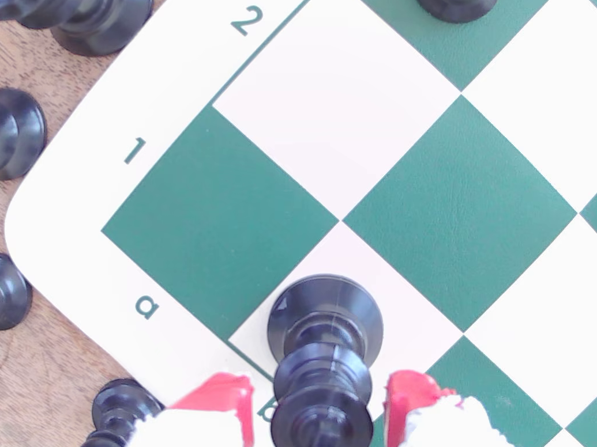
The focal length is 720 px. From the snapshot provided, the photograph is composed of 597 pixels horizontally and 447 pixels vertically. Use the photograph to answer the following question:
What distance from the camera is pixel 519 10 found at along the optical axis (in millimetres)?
138

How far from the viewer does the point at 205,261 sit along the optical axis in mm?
150

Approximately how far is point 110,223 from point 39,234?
1.8cm

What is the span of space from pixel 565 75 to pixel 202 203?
8.2 cm

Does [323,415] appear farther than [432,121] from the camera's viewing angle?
No

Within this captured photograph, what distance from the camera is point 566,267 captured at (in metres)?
0.147

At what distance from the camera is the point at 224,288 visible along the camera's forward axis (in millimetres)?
151

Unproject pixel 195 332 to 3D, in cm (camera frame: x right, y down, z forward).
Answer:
(-2.3, 2.4, 15.3)

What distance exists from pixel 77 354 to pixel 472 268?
0.301ft

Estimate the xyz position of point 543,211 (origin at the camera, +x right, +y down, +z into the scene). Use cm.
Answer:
(5.2, -0.3, 14.5)

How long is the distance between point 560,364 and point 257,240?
7.4 centimetres

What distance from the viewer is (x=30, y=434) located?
0.534 feet

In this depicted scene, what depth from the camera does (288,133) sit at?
145mm

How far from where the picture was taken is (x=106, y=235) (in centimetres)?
15.0

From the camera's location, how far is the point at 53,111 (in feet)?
0.484

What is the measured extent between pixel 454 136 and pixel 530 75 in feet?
0.071

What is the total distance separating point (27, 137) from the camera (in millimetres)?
141

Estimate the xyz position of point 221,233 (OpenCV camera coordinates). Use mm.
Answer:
(-16, 2, 149)

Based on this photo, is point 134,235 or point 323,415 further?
point 134,235

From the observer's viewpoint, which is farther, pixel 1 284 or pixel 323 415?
pixel 1 284

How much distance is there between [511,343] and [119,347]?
0.288 feet
